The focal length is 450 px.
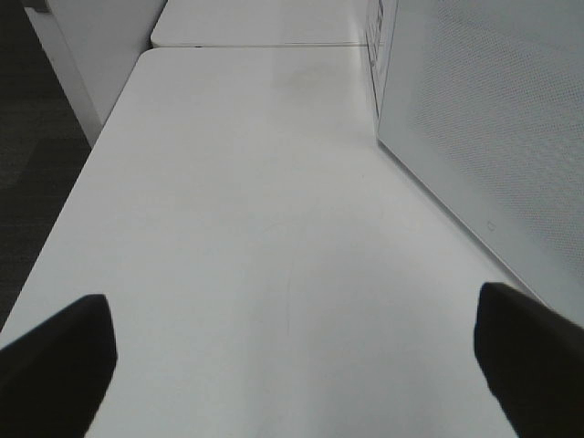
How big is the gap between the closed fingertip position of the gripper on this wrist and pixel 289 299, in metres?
0.288

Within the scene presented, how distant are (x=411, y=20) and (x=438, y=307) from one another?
0.854ft

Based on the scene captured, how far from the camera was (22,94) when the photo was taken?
191.1 centimetres

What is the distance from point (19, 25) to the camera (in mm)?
2324

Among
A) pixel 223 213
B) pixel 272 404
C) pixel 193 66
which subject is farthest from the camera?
pixel 193 66

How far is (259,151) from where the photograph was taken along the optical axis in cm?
54.3

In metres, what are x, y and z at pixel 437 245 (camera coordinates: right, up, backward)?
(0.144, -0.045, -0.442)

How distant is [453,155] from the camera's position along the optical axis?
424mm

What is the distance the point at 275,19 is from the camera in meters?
0.770

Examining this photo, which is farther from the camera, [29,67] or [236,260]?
[29,67]

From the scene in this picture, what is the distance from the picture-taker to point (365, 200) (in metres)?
0.484

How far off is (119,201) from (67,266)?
0.089 meters

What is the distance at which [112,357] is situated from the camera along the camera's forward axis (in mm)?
120

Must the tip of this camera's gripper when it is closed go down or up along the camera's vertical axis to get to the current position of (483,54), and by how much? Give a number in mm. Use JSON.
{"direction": "up", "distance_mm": 144}

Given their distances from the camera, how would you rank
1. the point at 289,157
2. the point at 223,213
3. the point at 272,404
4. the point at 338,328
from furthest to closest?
the point at 289,157 > the point at 223,213 > the point at 338,328 > the point at 272,404

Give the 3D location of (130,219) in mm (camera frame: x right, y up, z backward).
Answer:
(-167, -21, -473)

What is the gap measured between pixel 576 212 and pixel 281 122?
13.83 inches

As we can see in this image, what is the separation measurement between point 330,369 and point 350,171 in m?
0.233

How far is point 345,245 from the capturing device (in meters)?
0.444

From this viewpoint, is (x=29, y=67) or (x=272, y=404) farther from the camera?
(x=29, y=67)

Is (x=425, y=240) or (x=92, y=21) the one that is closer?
(x=425, y=240)

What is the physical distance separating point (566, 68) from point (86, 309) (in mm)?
312

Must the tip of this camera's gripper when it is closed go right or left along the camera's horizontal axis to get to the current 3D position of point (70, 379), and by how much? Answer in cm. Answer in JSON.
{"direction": "left", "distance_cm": 4.8}

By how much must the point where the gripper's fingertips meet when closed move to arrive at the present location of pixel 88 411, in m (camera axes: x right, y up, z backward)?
(-0.047, -0.018, 0.014)

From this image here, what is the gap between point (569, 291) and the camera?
1.155 ft

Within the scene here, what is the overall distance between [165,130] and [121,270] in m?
0.211

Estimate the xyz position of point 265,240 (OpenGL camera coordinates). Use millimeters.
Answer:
(-24, -41, -450)
